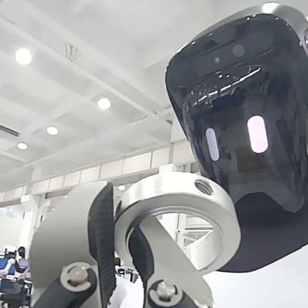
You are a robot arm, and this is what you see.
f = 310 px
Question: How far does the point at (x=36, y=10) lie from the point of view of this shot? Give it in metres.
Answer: 4.772

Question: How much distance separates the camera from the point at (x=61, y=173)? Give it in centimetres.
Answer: 801.7

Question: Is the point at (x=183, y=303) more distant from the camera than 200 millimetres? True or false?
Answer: false

